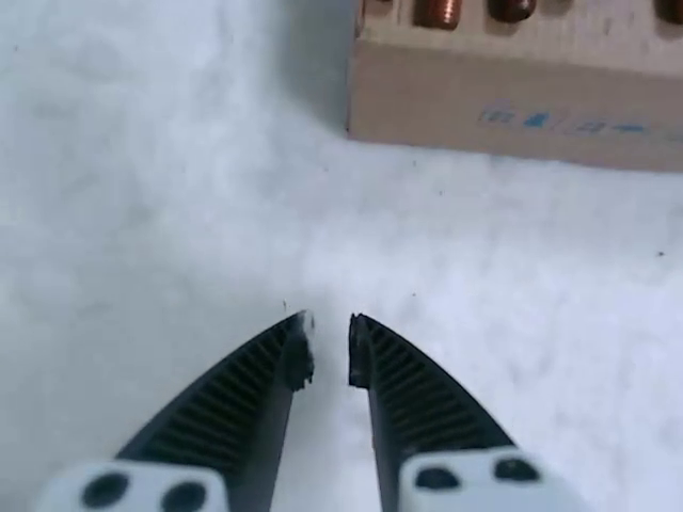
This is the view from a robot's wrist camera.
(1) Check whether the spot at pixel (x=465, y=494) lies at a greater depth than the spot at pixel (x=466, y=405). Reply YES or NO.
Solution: NO.
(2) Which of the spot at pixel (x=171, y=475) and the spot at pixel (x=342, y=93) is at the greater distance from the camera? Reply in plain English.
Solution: The spot at pixel (x=342, y=93) is the farther one.
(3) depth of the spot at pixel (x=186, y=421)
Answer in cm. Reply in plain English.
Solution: It's about 9.3 centimeters away.
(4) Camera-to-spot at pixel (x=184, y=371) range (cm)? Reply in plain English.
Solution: It's 16.7 centimeters away.
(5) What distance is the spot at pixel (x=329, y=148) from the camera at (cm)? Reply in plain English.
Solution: The depth is 17.7 centimeters.
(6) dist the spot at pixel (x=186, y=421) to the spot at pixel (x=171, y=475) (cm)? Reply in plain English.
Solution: They're about 1.7 centimeters apart.
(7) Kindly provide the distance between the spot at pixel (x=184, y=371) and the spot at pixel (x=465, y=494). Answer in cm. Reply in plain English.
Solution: roughly 12.0 centimeters
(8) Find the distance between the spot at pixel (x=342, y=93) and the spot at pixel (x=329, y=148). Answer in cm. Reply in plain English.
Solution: That's roughly 2.2 centimeters.
